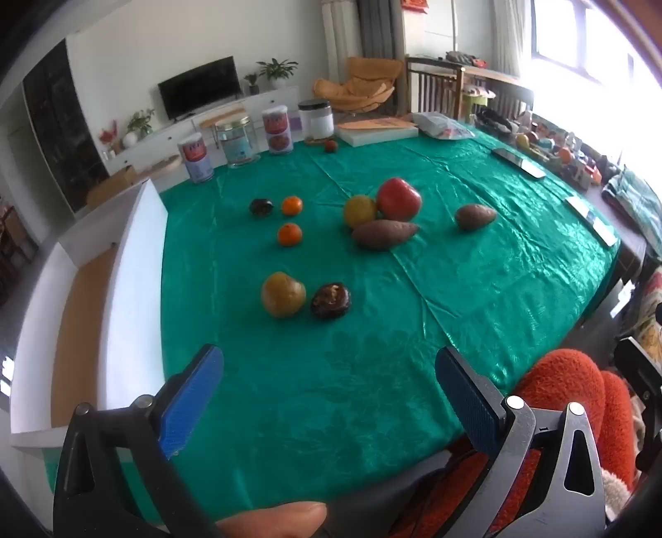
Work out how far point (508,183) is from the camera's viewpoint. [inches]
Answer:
17 inches
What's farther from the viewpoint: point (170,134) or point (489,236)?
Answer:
Point (170,134)
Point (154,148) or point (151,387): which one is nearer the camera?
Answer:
Point (151,387)
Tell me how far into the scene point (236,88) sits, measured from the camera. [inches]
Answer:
83 inches
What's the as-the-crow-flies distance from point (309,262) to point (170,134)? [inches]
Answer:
111 inches
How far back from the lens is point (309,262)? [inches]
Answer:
13 inches
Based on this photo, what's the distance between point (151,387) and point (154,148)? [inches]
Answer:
115 inches
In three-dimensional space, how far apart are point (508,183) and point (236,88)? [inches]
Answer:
112 inches
